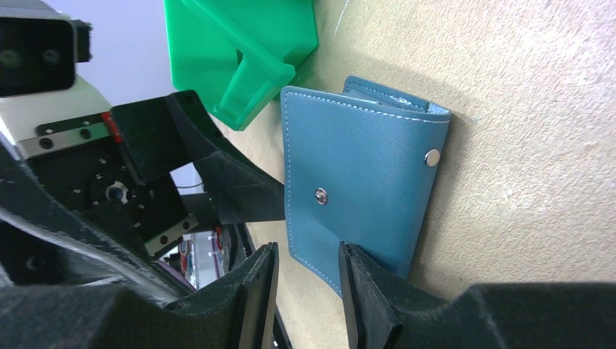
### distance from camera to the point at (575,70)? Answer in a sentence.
The range from the camera to the point at (575,70) is 80 millimetres.

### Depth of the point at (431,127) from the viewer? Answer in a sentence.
The distance from the camera to the point at (431,127) comes out to 105 millimetres.

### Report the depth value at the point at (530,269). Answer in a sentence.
The distance from the camera to the point at (530,269) comes out to 94 millimetres.

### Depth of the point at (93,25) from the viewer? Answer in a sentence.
The distance between the lens and the point at (93,25) is 525 millimetres.

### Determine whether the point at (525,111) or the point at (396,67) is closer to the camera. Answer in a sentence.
Looking at the point at (525,111) and the point at (396,67), the camera sits closer to the point at (525,111).

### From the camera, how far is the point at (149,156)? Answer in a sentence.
From the lens, the point at (149,156) is about 203 millimetres away.

